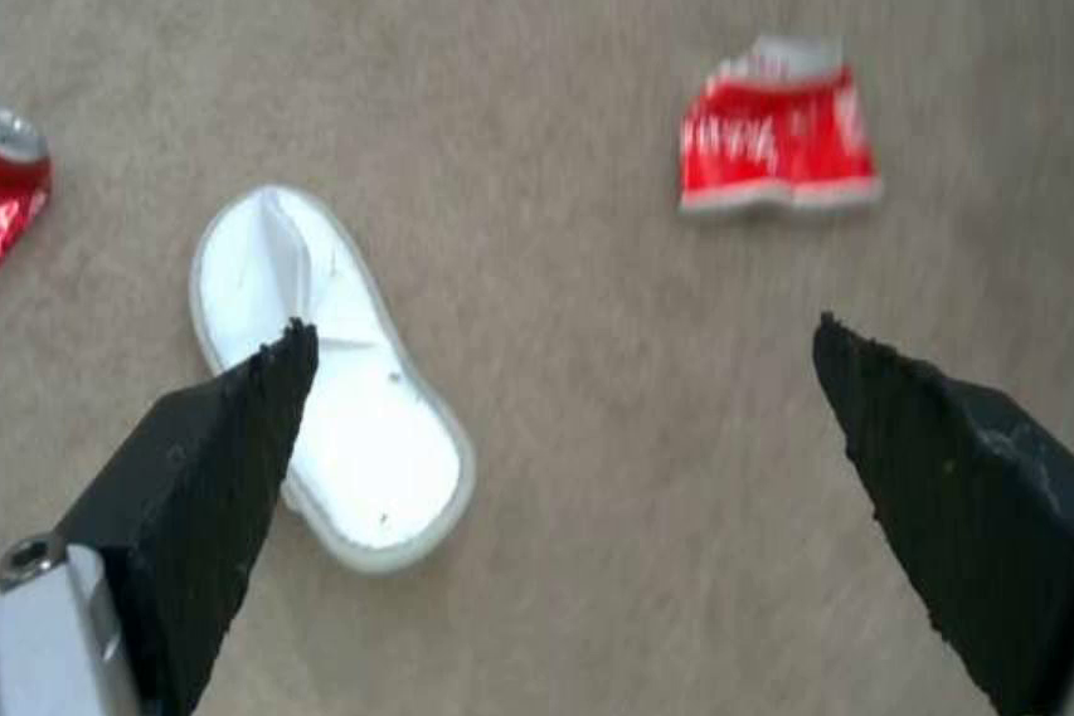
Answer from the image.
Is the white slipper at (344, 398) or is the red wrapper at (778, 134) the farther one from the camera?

The red wrapper lies farther out.

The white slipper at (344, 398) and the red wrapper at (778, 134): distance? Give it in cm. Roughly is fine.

Roughly 35 centimetres.

